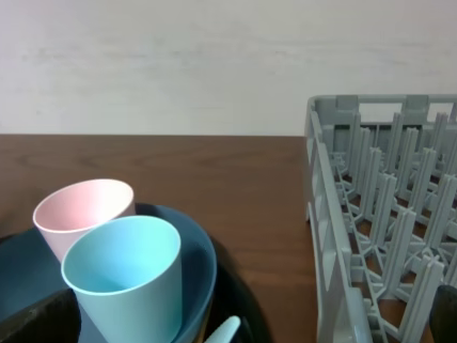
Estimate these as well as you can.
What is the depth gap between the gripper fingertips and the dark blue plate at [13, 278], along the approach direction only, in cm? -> About 15.7 cm.
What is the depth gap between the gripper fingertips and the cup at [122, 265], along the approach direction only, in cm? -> About 13.3 cm.
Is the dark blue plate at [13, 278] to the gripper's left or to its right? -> Left.
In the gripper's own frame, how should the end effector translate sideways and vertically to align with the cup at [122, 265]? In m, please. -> 0.097 m left, 0.082 m down.
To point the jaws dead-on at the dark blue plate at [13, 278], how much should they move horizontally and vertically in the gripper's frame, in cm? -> 20.3 cm left, 11.5 cm down.
